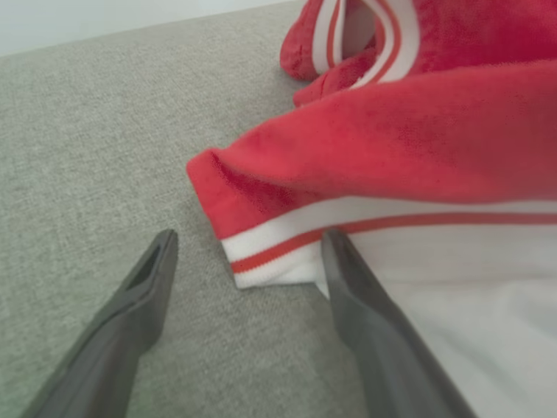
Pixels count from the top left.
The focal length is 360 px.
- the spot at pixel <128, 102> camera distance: 7 inches.
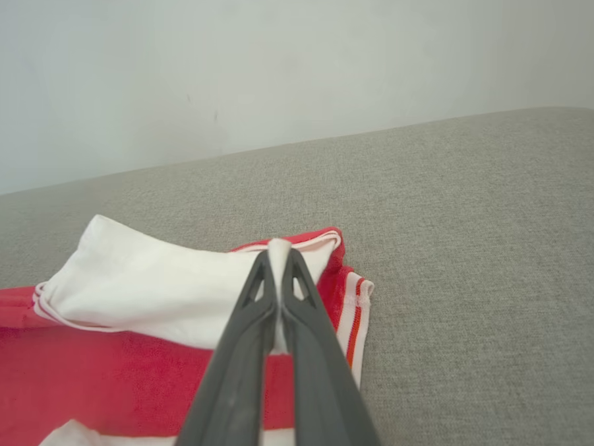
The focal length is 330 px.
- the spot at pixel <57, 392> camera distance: 7 inches.
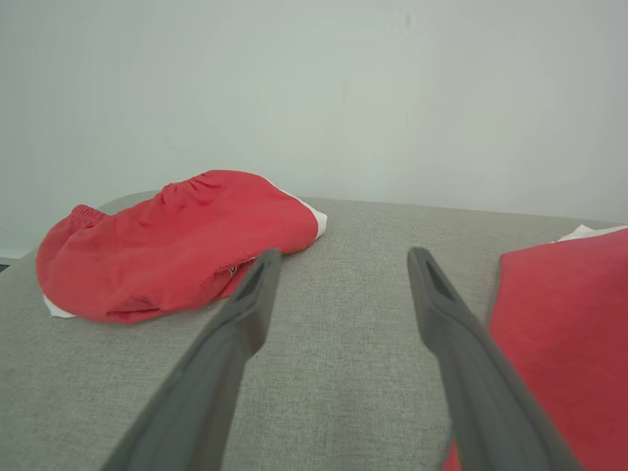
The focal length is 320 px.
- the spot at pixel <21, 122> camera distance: 25 inches.
